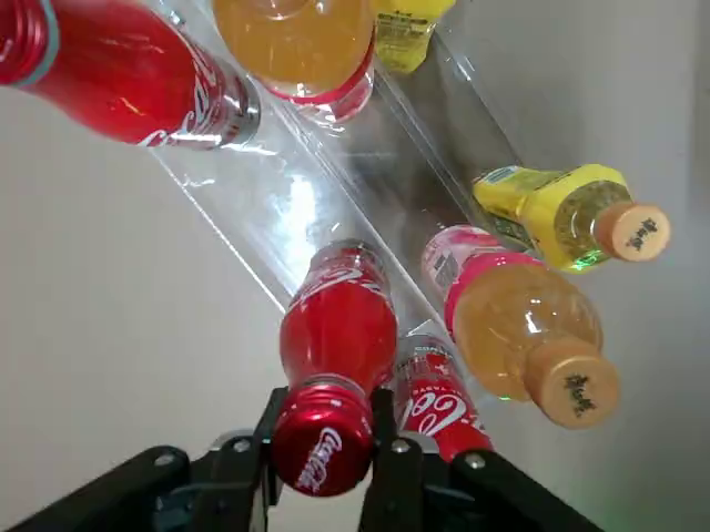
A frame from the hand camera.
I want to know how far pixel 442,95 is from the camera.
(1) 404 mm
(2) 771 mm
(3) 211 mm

(1)

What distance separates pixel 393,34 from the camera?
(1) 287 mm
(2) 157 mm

(1)

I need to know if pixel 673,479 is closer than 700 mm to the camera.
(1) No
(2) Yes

(2)

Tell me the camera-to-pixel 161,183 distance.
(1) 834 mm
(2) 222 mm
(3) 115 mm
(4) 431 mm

(4)

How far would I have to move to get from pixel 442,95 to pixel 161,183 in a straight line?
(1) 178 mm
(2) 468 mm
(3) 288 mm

(3)

